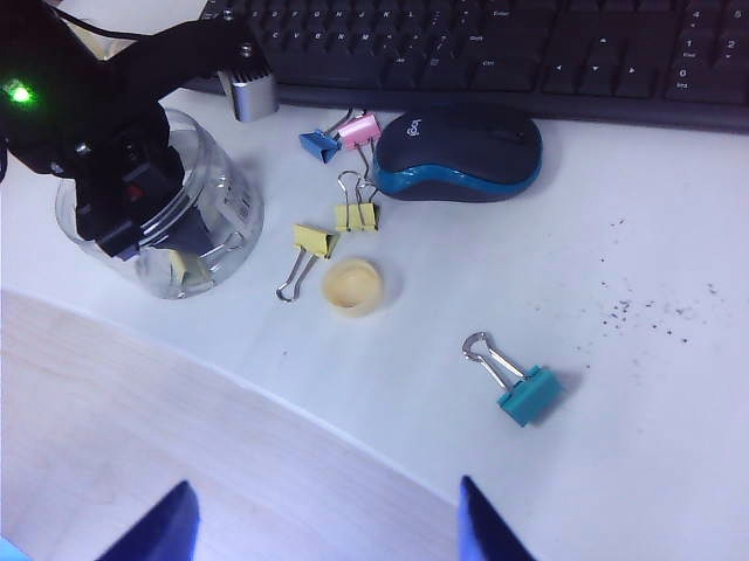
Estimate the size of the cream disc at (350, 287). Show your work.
True size ≈ 3.3 cm
Edge pixels: (328, 299), (380, 273)
Size in the image = sqrt((380 - 328)^2 + (299 - 273)^2) = 58 px
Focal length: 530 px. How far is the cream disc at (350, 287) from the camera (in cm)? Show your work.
Depth = focal length * true size / size in the image = 530 * 3.3 / 58 = 30.2 cm
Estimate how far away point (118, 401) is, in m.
0.391
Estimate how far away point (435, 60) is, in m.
0.337
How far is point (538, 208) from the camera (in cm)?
29.3
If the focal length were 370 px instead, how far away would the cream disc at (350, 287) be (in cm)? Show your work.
Depth = focal length * true size / size in the image = 370 * 3.3 / 58 = 21.1 cm
